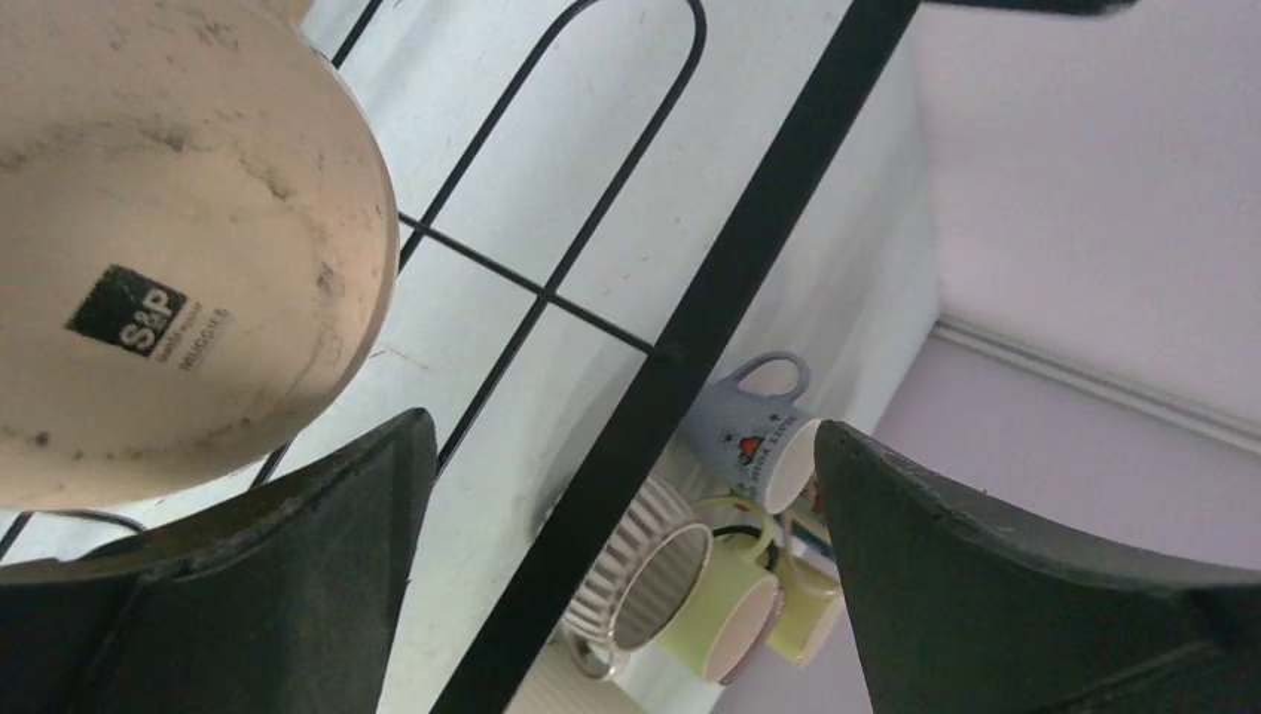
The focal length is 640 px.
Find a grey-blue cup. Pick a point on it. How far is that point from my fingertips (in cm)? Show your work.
Where the fingertips would meet: at (627, 436), depth ~ 14.9 cm
Grey-blue cup: at (747, 430), depth ~ 40.1 cm
Ahead = object depth - fingertip depth = 40.1 - 14.9 = 25.2 cm
Right of the fingertips ~ 7.3 cm
Down from the fingertips ~ 2.7 cm
Straight-line distance = sqrt(ahead**2 + right**2 + down**2) = sqrt(25.2**2 + 7.3**2 + 2.7**2) = 26.4 cm
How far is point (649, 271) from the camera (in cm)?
36.0
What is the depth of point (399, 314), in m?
0.252
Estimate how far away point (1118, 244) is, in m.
0.560
